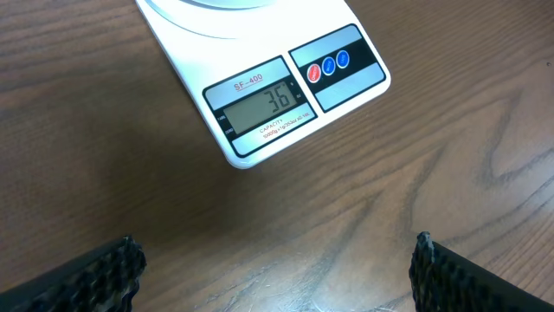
To center the scale at <280, 66> on the tool axis, the gripper moves 0.001 m to the right and 0.040 m up.
To center the display at <273, 100> on the tool axis, the gripper moves 0.003 m to the left and 0.019 m up.
